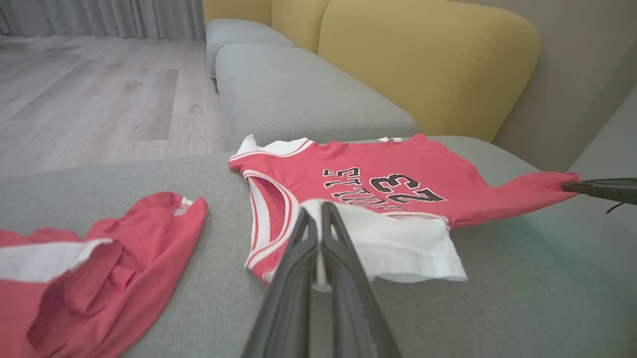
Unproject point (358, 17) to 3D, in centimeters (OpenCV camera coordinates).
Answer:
(18.6, -81.5, 112.3)

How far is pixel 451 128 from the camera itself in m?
0.784

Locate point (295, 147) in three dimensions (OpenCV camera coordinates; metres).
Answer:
(-0.042, -0.078, 0.443)

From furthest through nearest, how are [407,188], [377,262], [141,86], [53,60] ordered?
[53,60], [141,86], [407,188], [377,262]

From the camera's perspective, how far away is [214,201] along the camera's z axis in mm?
313

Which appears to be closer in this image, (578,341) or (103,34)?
(578,341)

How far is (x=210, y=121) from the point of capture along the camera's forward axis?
1288 millimetres

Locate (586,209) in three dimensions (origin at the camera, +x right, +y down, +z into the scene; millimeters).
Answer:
(526, 37, 452)

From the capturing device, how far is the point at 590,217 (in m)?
0.432

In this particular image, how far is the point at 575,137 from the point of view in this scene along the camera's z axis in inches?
29.78

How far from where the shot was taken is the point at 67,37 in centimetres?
234.0

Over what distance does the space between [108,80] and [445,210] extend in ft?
7.010

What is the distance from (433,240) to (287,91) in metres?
0.710

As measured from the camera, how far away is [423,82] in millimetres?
811

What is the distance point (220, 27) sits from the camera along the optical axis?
173.8 centimetres

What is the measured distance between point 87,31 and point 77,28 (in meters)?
0.088

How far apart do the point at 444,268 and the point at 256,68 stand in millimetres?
978

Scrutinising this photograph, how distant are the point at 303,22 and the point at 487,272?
1.839 meters

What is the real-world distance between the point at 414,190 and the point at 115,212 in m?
0.397

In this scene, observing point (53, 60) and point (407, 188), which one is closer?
point (407, 188)

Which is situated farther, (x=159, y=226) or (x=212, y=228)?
(x=212, y=228)

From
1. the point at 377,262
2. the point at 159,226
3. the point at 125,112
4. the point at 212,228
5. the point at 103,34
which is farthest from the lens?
the point at 103,34

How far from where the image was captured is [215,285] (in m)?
0.227
